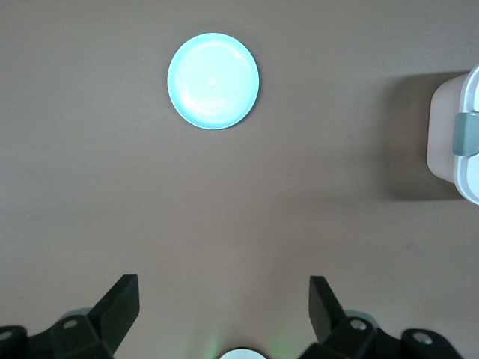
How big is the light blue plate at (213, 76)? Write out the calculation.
Physical span ≈ 18.6 cm
Edge pixels: (213, 33), (213, 129)
Apparent span = 129 − 33 = 96 px
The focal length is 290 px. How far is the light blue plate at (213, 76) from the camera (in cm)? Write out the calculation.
Distance = focal length × physical span / apparent span = 290 × 18.6 / 96 = 56.2 cm
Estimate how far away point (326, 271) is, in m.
0.663
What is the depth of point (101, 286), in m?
0.711
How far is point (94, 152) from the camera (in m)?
0.643
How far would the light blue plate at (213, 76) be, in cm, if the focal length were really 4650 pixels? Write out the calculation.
Distance = focal length × physical span / apparent span = 4650 × 18.6 / 96 = 900.9 cm
